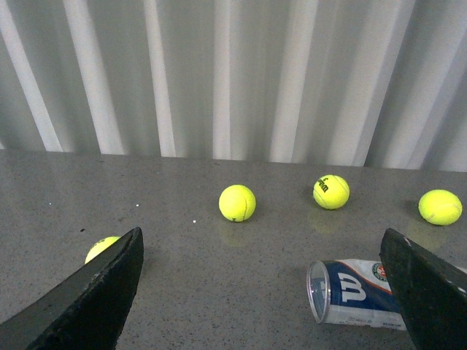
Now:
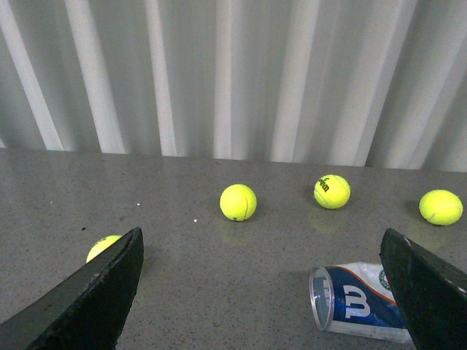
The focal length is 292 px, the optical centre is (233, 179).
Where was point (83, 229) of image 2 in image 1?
[82, 230]
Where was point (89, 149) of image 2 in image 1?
[88, 150]
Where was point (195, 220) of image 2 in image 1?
[194, 221]
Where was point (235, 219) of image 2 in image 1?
[234, 219]
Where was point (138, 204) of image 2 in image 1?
[137, 205]
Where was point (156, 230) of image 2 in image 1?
[155, 231]
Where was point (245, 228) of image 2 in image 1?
[244, 229]
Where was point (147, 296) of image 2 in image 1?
[145, 297]
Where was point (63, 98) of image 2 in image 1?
[61, 99]
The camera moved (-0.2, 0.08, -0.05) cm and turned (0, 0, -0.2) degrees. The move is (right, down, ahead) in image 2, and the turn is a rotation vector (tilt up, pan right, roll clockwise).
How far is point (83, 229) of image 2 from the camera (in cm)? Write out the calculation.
Same point in image 1: (82, 230)
Lens distortion: small
With the camera's turn undone = (82, 230) rotated by (0, 0, 0.2) degrees = (82, 229)
Shift in x = 82 − 83 = -1 px, too small to triangulate
Estimated depth ≈ 50.5 cm
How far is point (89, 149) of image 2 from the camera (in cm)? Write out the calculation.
Same point in image 1: (88, 150)
Lens distortion: small
With the camera's turn undone = (88, 150) rotated by (0, 0, 0.2) degrees = (88, 149)
Shift in x = 88 − 89 = -1 px, too small to triangulate
Estimated depth ≈ 78.0 cm
